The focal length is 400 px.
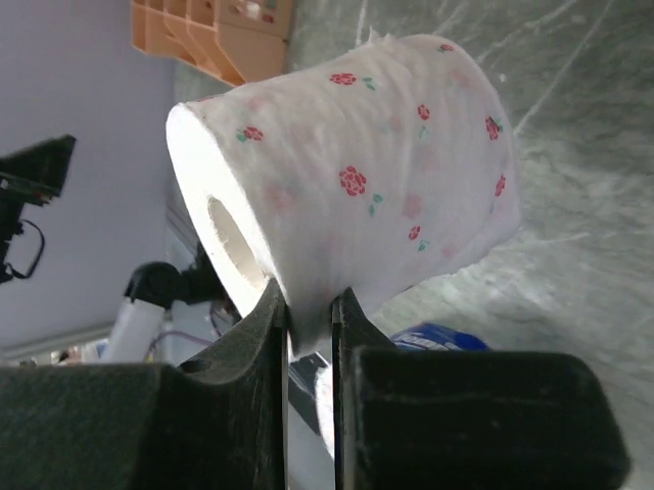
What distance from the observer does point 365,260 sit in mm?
136

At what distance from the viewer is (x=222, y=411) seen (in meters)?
0.032

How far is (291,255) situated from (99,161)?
80.1 cm

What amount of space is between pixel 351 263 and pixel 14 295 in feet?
3.020

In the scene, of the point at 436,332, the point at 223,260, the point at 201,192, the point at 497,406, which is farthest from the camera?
the point at 436,332

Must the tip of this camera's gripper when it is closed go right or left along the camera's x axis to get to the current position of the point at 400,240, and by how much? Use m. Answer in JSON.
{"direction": "right", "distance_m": 0.026}

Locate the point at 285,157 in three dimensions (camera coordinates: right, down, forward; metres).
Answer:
(-0.015, -0.025, 0.121)

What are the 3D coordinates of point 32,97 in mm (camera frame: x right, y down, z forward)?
(-507, -242, 665)

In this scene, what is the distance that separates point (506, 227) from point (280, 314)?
0.111 metres

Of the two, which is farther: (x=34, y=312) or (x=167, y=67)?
(x=34, y=312)

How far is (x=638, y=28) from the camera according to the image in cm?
22.5

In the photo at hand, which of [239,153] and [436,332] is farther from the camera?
[436,332]

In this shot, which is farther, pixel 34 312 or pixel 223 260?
pixel 34 312

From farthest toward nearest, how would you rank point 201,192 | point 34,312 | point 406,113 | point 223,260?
1. point 34,312
2. point 223,260
3. point 201,192
4. point 406,113

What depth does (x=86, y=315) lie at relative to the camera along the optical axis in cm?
89.5

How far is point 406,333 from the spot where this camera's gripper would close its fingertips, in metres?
0.225

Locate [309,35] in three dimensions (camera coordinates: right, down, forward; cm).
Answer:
(-2.8, -23.0, 44.4)

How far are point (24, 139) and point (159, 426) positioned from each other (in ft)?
2.811

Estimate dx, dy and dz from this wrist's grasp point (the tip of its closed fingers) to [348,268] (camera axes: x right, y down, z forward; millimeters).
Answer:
(8, -8, -16)

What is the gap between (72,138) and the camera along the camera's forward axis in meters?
0.533

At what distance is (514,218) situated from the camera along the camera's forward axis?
0.559 ft

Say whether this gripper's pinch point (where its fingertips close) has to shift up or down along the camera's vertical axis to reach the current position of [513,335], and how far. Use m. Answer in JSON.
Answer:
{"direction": "down", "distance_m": 0.055}

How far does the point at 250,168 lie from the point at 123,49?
2.498 feet

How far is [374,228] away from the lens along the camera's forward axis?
0.134 metres

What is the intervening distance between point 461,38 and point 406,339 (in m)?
0.244

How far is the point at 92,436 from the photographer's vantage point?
0.030 m

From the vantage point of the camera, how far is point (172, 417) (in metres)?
0.032
